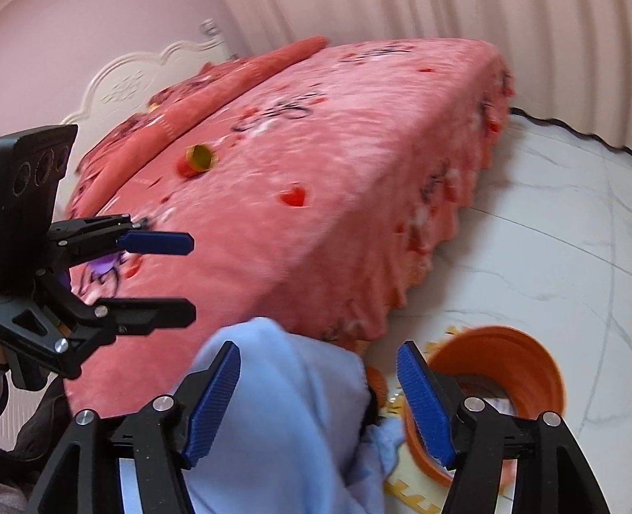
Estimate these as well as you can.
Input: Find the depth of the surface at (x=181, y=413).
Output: 2.8 inches.
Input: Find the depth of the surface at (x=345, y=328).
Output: 20.7 inches.
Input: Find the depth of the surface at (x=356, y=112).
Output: 20.6 inches.
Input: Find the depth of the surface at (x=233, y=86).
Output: 45.0 inches.
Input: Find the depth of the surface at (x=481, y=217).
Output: 35.2 inches.
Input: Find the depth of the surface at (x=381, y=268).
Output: 21.2 inches.
